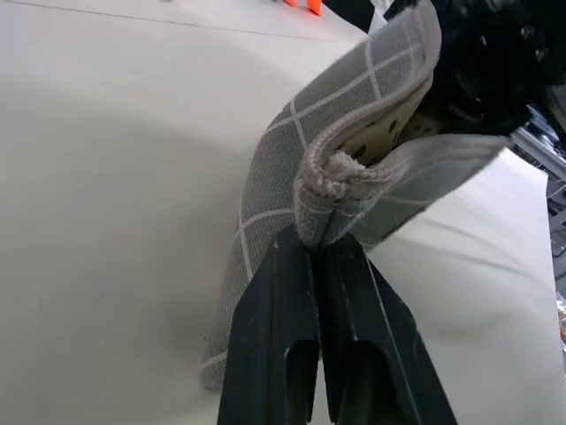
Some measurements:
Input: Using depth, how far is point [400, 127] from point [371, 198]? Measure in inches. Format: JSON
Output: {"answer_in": 1.7}
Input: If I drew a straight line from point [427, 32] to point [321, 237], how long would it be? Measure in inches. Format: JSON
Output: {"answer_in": 3.3}
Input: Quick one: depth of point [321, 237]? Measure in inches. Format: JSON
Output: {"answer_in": 2.9}
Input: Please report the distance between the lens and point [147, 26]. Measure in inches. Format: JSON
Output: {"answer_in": 10.7}
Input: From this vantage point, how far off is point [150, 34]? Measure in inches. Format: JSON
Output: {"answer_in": 10.5}
